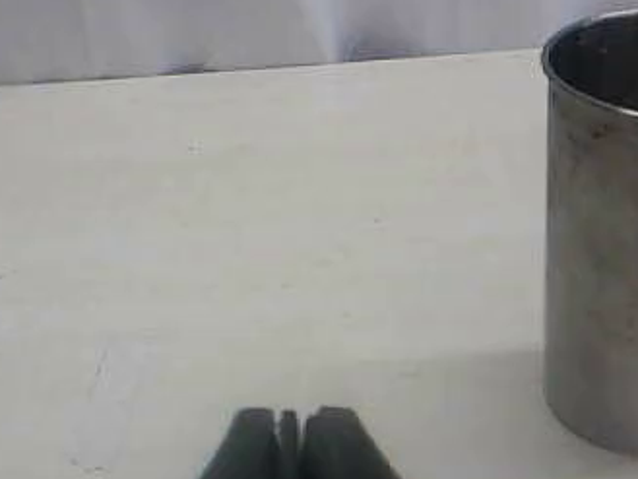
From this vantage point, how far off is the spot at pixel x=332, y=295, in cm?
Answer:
about 43.9 cm
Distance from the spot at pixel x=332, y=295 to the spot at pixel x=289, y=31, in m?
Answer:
about 0.277 m
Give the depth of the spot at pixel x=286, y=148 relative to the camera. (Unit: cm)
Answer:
about 56.7 cm
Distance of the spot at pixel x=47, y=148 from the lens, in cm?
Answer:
about 58.0 cm
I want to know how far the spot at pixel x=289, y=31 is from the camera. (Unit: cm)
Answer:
about 65.8 cm
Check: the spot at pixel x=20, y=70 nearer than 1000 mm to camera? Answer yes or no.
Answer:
yes
